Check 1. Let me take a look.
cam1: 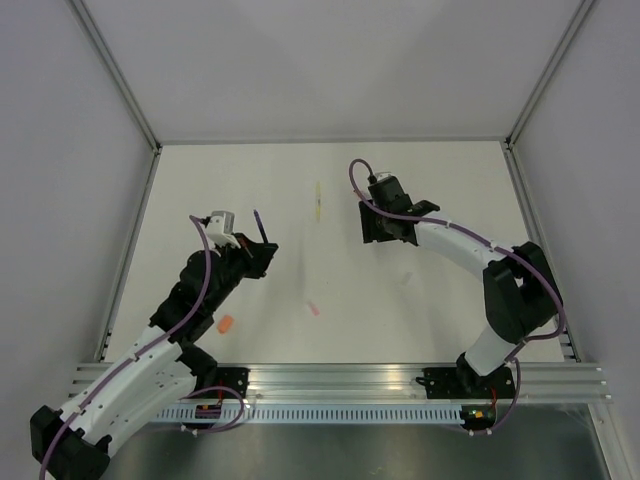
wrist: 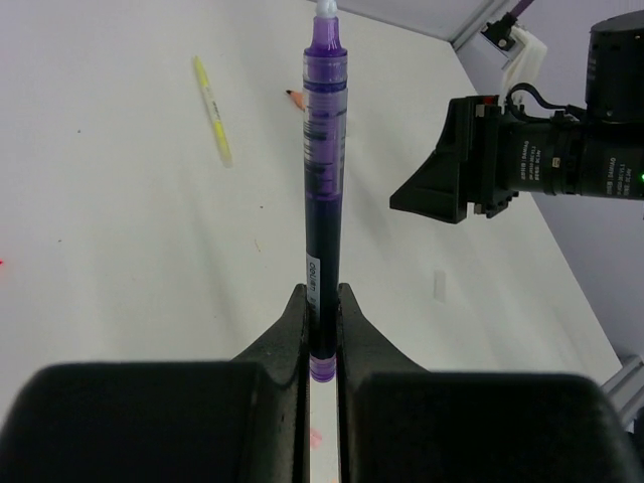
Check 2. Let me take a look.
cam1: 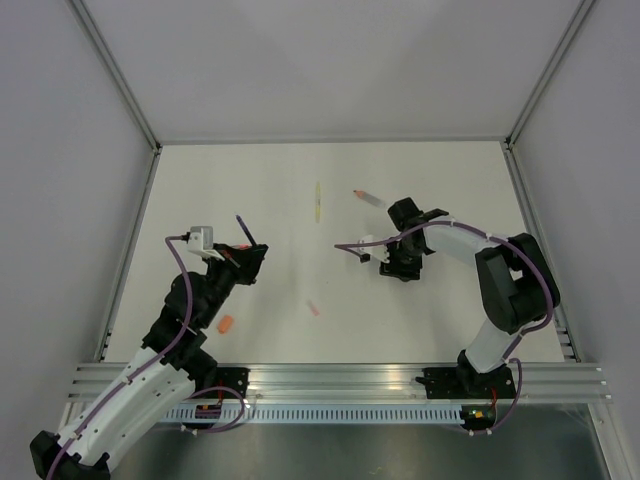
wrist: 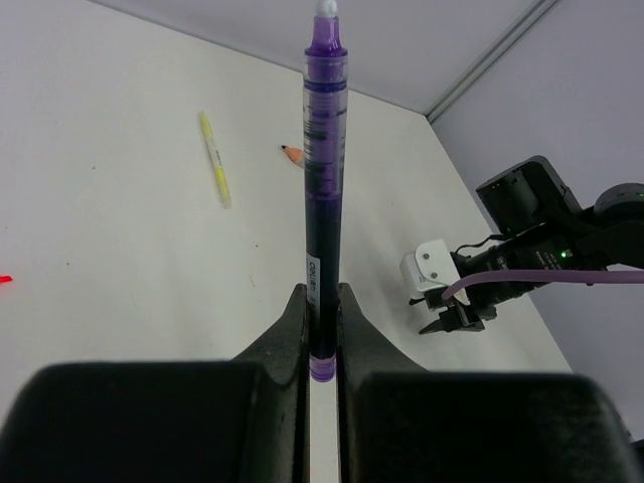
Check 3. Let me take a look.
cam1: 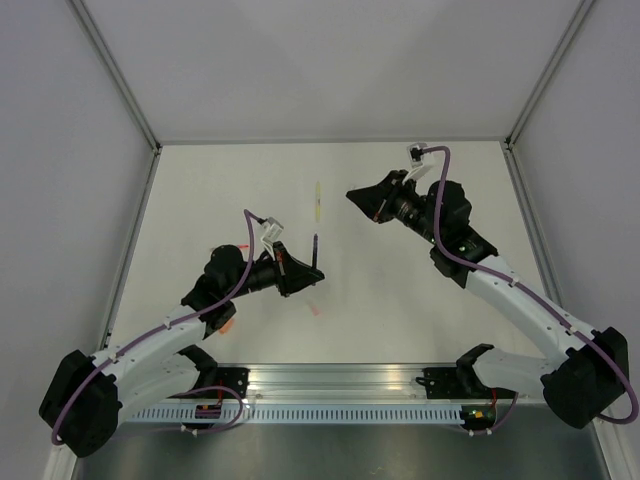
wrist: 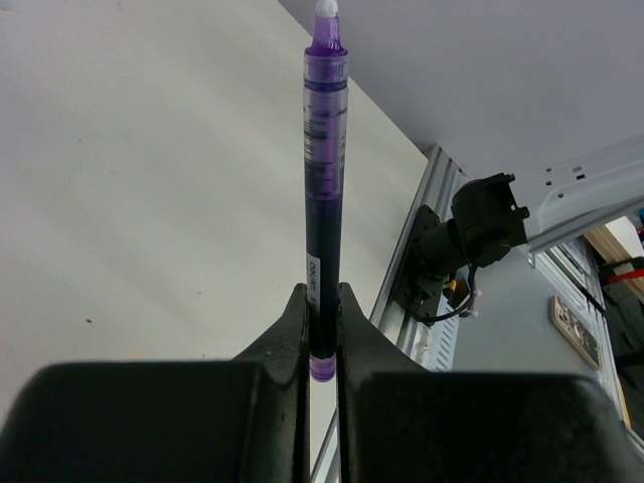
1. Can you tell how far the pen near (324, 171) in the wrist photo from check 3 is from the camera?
~9.2 centimetres
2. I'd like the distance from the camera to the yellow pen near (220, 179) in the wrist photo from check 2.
~44.8 centimetres
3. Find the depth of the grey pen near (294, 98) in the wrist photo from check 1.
~50.0 centimetres
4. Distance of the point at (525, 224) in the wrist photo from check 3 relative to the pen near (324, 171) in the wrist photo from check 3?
~40.1 centimetres
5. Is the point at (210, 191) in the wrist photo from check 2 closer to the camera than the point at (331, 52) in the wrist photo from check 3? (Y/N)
N
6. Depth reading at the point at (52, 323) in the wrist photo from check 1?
~27.4 centimetres
